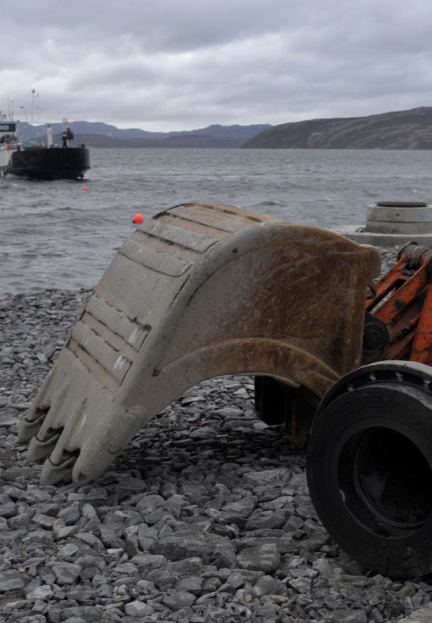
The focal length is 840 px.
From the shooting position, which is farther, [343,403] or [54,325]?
[54,325]

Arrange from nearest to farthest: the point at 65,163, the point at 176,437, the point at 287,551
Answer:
the point at 287,551 → the point at 176,437 → the point at 65,163

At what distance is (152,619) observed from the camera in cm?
329

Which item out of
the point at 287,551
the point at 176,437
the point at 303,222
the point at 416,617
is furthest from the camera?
the point at 303,222

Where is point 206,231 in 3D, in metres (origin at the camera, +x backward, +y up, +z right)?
(-4.67, 0.45, -0.05)

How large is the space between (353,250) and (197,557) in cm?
184

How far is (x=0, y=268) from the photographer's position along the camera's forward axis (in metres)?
18.6

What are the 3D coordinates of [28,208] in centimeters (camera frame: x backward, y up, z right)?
(-3966, 491, -892)

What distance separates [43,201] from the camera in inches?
1738

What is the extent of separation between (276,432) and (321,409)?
193cm

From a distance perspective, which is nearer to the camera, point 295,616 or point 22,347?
point 295,616

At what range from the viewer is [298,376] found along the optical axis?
15.1 ft

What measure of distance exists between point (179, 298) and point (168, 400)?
0.55 metres

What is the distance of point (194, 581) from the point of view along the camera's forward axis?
3.57 meters

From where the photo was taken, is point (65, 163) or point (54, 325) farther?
point (65, 163)

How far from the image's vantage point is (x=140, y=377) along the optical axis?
4.33m

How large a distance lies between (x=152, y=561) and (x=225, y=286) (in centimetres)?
144

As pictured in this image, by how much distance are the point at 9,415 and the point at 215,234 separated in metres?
2.74

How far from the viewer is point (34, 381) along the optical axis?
301 inches

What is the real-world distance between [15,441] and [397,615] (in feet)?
10.4

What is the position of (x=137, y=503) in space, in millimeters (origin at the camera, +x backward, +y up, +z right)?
(-4434, -1018, -415)

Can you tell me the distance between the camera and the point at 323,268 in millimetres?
4535

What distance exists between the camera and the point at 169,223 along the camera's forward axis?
526 centimetres
